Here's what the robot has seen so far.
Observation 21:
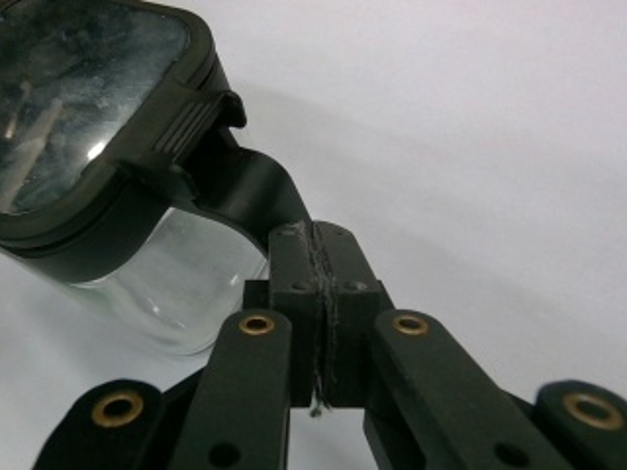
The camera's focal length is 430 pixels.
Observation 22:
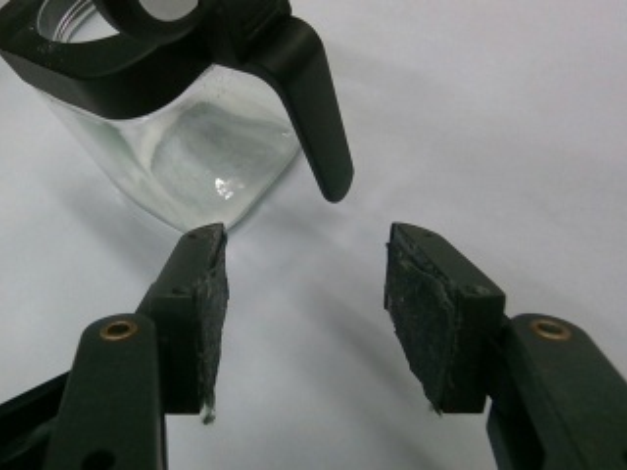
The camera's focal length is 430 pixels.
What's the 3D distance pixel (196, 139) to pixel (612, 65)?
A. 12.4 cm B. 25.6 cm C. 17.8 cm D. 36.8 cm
C. 17.8 cm
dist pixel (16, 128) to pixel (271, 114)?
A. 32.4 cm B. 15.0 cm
B. 15.0 cm
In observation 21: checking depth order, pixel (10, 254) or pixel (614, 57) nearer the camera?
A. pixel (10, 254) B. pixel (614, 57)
A. pixel (10, 254)
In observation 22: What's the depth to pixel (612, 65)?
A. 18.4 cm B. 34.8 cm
A. 18.4 cm
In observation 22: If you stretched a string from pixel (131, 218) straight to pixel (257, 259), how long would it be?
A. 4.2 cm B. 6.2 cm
B. 6.2 cm
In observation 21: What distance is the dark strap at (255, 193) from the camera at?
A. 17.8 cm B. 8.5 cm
B. 8.5 cm
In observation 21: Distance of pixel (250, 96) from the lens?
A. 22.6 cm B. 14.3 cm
A. 22.6 cm
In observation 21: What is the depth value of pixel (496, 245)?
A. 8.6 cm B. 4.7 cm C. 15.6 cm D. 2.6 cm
C. 15.6 cm
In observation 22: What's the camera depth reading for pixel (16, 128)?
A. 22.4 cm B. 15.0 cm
A. 22.4 cm
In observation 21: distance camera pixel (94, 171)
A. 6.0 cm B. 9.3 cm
B. 9.3 cm
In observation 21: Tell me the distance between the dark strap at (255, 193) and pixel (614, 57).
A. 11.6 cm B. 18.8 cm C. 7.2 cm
B. 18.8 cm
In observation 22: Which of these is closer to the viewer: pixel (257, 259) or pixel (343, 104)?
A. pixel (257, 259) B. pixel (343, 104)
A. pixel (257, 259)
